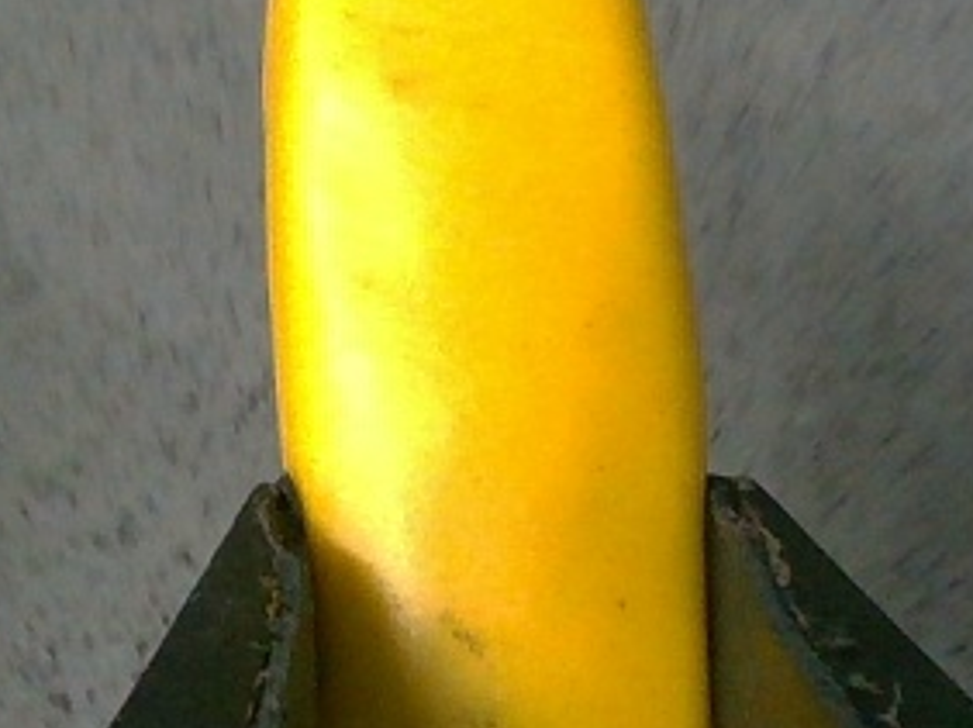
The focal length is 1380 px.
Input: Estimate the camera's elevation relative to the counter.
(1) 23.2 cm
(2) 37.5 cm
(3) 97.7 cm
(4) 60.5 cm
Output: 1
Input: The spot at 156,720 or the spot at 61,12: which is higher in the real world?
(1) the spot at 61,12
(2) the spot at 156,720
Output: 2
